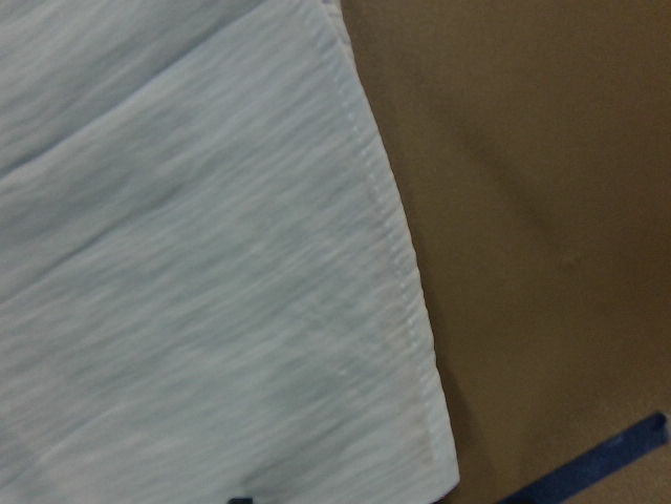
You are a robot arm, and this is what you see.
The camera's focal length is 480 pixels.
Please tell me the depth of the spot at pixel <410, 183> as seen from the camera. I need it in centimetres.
14.6 centimetres.
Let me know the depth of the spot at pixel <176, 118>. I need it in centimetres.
14.5 centimetres or so.
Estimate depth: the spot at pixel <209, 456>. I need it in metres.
I'd say 0.145 metres.
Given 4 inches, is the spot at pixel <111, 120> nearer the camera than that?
nope
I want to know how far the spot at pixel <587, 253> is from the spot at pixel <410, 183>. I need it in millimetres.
Estimated: 57 millimetres.
